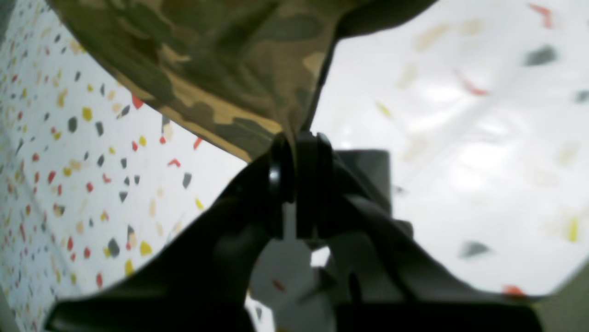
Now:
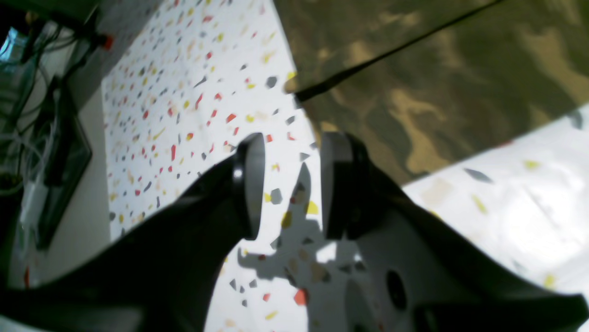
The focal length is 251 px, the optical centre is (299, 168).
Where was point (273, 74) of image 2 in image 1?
[98, 120]
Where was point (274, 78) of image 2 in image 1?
[100, 125]
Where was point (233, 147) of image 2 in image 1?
[86, 213]
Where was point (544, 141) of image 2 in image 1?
[318, 118]
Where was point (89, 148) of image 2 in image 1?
out of view
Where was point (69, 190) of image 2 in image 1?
out of view
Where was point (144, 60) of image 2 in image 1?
out of view
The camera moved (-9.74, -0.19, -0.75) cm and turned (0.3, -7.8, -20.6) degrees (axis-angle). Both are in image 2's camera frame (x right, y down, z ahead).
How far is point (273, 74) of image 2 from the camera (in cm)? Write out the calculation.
In image 1: (98, 120)
Lens distortion: small
With the camera's turn undone = (98, 120) rotated by (-0.3, 7.8, 20.6) degrees = (174, 69)
Parallax in x = 174 - 273 = -99 px
Pixels from centre = 174 - 299 = -125 px
Depth = (focal length × move right - pixels from centre × move ahead) / parallax = (251 × (-9.74) - (-125) × (-0.75)) / (-99) = (-2444.74 - 93.75) / (-99) = -2538.49 / (-99) = 25.6 cm
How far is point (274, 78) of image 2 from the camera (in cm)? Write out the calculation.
In image 1: (100, 125)
Lens distortion: small
With the camera's turn undone = (100, 125) rotated by (-0.3, 7.8, 20.6) degrees = (174, 74)
Parallax in x = 174 - 274 = -100 px
Pixels from centre = 174 - 299 = -125 px
Depth = (focal length × move right - pixels from centre × move ahead) / parallax = (251 × (-9.74) - (-125) × (-0.75)) / (-100) = (-2444.74 - 93.75) / (-100) = -2538.49 / (-100) = 25.4 cm
